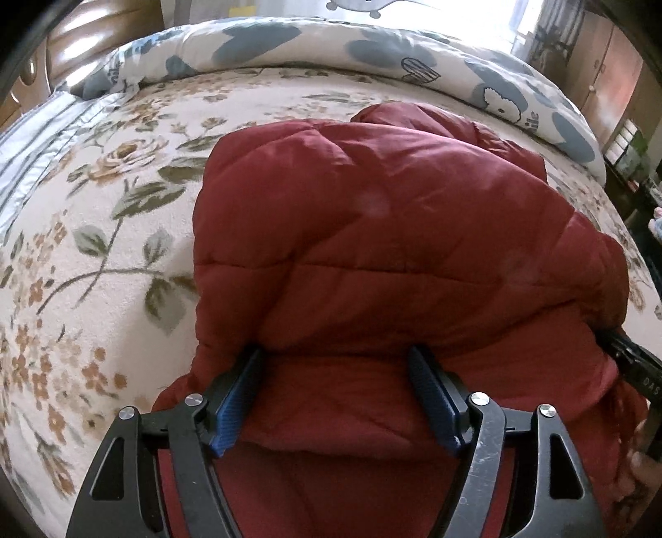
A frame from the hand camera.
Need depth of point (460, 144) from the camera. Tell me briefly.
Close to 3.9 inches.
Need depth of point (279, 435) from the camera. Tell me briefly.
Close to 3.4 inches.
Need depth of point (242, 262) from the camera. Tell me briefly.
Close to 3.5 inches.
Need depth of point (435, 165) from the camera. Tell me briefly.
Close to 3.6 inches.
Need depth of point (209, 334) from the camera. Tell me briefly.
Close to 3.9 inches.
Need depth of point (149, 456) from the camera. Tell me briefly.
Close to 2.1 inches.
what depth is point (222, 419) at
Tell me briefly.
Roughly 2.6 inches from the viewpoint.
